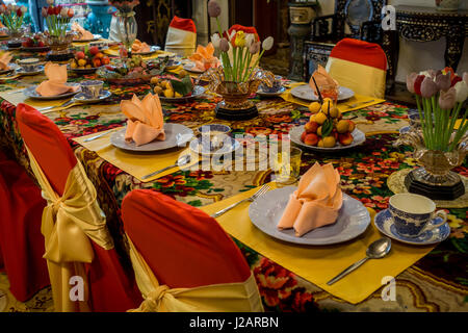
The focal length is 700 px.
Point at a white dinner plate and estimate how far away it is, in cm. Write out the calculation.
Location: (316, 236)
Endpoints: (249, 212), (367, 226)
Size in the image = √((367 − 249)² + (226 − 212)²) = 119 px
Real size ≈ 25.7 cm
Depth = focal length × real size ÷ size in the image = 700 × 25.7 ÷ 119 = 151.2 cm
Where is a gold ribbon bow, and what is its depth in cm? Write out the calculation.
Location: (71, 232)
Endpoints: (73, 309), (77, 161)
Size in the image = √((77 − 73)² + (309 − 161)²) = 148 px
Real size ≈ 39.7 cm
Depth = focal length × real size ÷ size in the image = 700 × 39.7 ÷ 148 = 187.8 cm
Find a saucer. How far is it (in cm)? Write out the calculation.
Location: (418, 240)
Endpoints: (373, 222), (447, 236)
Size in the image = √((447 − 373)² + (236 − 222)²) = 75 px
Real size ≈ 15.8 cm
Depth = focal length × real size ÷ size in the image = 700 × 15.8 ÷ 75 = 147.5 cm
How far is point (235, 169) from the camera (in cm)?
182.4
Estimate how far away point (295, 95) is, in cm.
246.3
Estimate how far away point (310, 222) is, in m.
1.460
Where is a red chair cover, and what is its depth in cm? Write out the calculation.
Location: (56, 173)
Endpoints: (25, 104), (125, 310)
Size in the image = √((125 − 25)² + (310 − 104)²) = 229 px
Real size ≈ 61.6 cm
Depth = focal length × real size ÷ size in the image = 700 × 61.6 ÷ 229 = 188.3 cm
